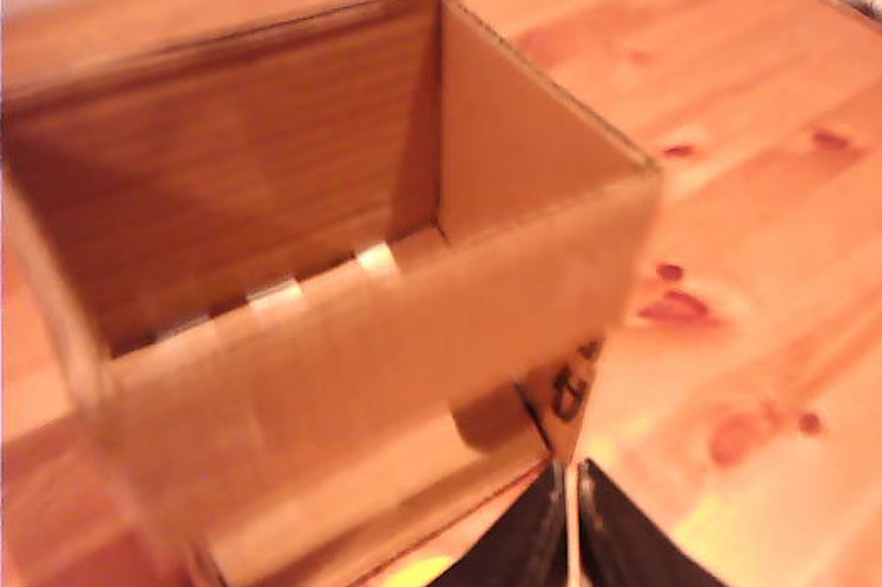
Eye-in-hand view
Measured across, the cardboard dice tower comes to 14.5 cm.
